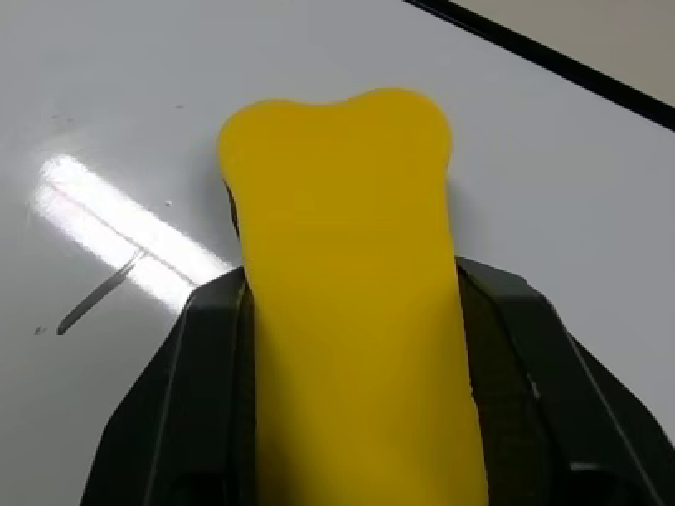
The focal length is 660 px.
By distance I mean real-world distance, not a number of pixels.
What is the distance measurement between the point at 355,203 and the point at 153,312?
4.7 centimetres

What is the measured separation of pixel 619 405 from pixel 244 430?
3.9 centimetres

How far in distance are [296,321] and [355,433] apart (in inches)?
0.65

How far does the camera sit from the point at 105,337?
0.117 m

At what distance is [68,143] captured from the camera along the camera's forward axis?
0.128 m

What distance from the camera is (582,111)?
5.10 inches

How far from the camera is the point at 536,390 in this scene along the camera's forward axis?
6.9cm

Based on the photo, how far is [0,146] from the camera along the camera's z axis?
0.127 m

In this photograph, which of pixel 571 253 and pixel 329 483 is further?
pixel 571 253

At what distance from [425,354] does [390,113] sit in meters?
0.037

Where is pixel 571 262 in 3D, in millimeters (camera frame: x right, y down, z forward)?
(42, 2, 121)

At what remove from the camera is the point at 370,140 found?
0.099 meters

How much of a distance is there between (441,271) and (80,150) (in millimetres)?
78

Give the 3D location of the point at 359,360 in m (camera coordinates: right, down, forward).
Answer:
(0.003, 0.014, 0.088)

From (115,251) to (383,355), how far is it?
0.060 meters

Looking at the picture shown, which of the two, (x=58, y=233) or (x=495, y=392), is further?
(x=58, y=233)

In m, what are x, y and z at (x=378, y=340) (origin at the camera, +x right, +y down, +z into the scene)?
(0.005, 0.012, 0.089)

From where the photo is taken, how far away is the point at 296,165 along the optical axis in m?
0.097

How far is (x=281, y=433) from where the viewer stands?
8.5 cm

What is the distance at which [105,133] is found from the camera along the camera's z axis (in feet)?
0.422

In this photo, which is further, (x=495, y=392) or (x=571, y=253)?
(x=571, y=253)
